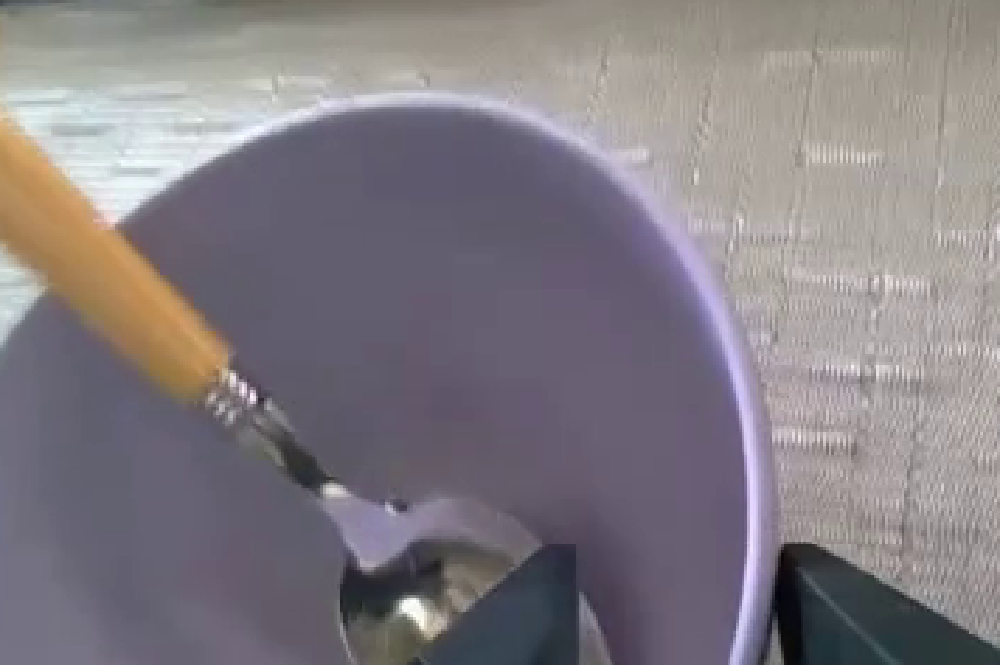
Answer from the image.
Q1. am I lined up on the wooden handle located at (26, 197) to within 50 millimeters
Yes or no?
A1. No

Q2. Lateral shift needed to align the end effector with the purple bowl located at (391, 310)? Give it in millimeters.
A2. 47 millimeters to the left

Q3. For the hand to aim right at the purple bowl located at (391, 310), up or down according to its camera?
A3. Up

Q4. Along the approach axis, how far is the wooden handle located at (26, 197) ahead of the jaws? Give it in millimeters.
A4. Around 33 millimeters

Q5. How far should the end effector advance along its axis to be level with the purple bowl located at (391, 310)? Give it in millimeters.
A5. Around 60 millimeters

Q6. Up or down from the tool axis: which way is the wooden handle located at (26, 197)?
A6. Up

